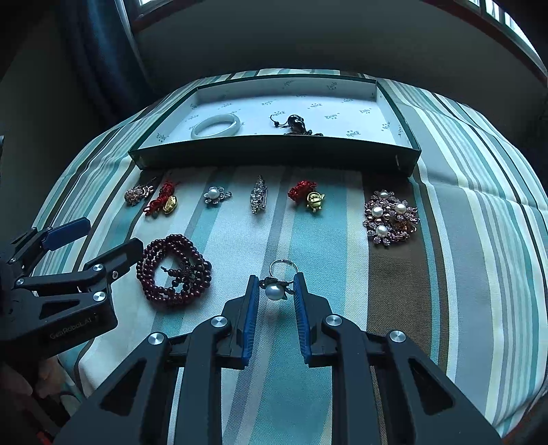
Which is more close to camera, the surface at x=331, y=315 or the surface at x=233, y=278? the surface at x=331, y=315
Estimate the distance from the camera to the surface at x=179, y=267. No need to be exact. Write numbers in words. fifteen centimetres
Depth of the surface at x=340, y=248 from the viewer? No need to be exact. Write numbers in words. fifteen centimetres
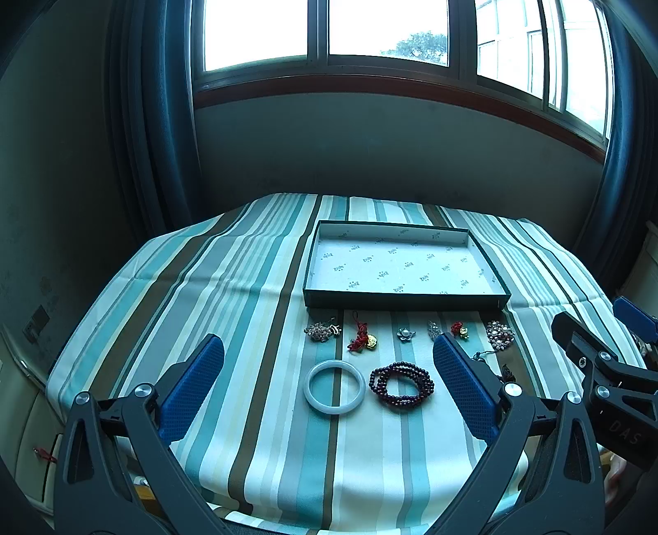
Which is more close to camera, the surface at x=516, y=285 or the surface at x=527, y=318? the surface at x=527, y=318
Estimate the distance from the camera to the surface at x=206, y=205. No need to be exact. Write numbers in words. ninety-six centimetres
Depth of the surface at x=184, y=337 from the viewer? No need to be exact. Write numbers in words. thirty-one centimetres
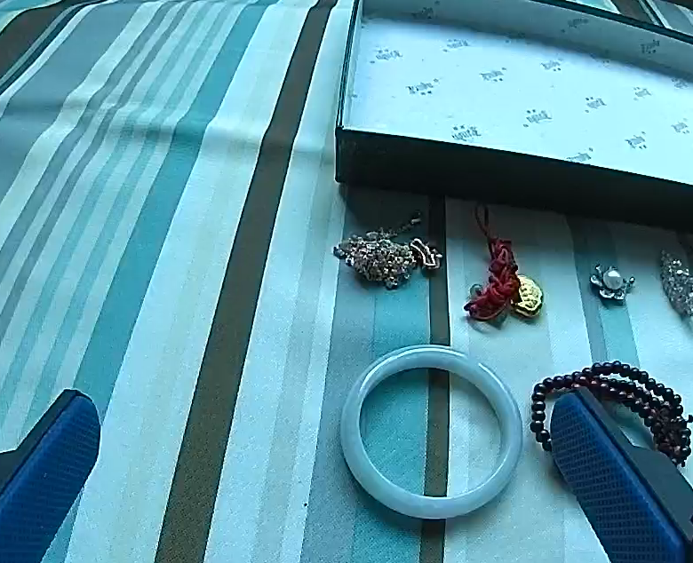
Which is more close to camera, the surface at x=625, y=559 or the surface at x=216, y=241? the surface at x=625, y=559
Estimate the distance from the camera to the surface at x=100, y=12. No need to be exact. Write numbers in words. thirty-seven centimetres
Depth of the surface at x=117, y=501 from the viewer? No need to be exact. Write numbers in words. seventeen centimetres
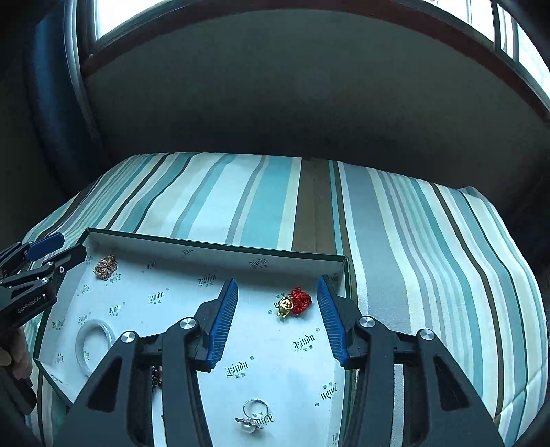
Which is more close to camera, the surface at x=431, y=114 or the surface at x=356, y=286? the surface at x=356, y=286
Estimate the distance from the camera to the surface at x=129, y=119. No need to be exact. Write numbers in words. fifty-five centimetres
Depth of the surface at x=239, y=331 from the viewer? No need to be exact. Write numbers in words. sixteen centimetres
